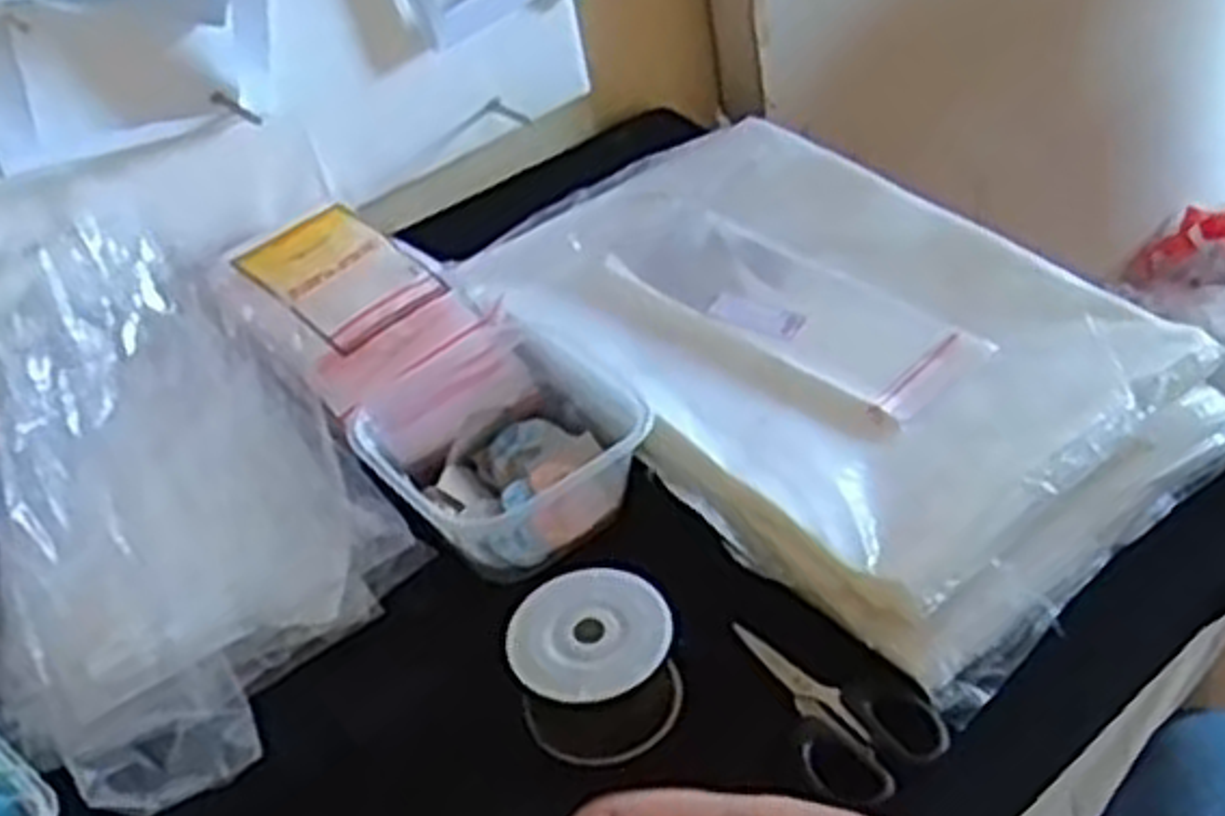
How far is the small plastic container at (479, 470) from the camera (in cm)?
66.7
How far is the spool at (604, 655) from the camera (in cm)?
57.4
